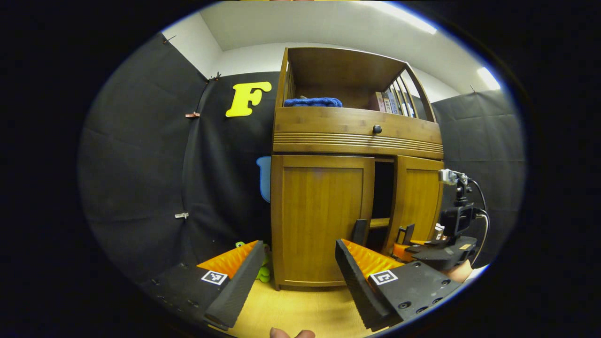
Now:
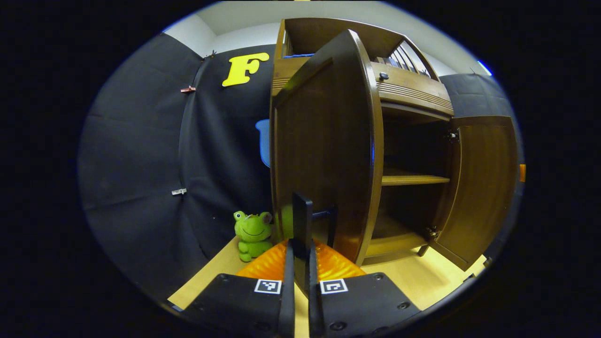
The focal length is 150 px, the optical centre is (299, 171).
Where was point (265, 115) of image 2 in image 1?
[266, 153]
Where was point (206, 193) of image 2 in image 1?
[207, 219]
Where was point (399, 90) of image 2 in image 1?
[391, 142]
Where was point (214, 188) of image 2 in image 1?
[215, 216]
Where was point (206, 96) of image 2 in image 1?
[210, 124]
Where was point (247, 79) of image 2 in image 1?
[249, 111]
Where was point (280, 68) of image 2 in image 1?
[281, 119]
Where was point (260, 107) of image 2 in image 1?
[262, 144]
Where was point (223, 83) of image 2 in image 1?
[227, 114]
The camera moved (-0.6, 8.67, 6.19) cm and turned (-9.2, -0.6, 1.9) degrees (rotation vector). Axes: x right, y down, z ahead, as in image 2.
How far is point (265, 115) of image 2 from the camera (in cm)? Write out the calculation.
In image 1: (266, 153)
Lens distortion: too large to triangulate
Depth ≈ 74.0 cm
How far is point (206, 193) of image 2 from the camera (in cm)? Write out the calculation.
In image 1: (207, 219)
Lens distortion: too large to triangulate
Depth ≈ 78.3 cm
